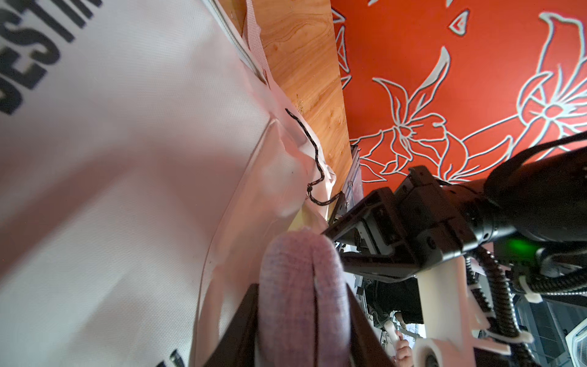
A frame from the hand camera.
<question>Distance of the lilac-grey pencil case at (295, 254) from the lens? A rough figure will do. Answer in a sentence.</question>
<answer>Seen from the camera, the lilac-grey pencil case at (295, 254) lies at a depth of 8 centimeters.</answer>
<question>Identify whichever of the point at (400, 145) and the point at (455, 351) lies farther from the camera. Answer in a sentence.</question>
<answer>Measured from the camera, the farther of the point at (400, 145) and the point at (455, 351) is the point at (400, 145).</answer>
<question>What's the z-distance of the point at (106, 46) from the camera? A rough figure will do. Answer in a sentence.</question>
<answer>The scene depth at the point at (106, 46) is 12 centimeters.</answer>
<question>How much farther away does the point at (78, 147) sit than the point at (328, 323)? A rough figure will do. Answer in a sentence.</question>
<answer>Taking the point at (328, 323) as the reference, the point at (78, 147) is farther away by 4 centimeters.</answer>
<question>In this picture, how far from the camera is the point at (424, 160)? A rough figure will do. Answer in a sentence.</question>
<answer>Looking through the camera, the point at (424, 160) is about 66 centimeters away.</answer>
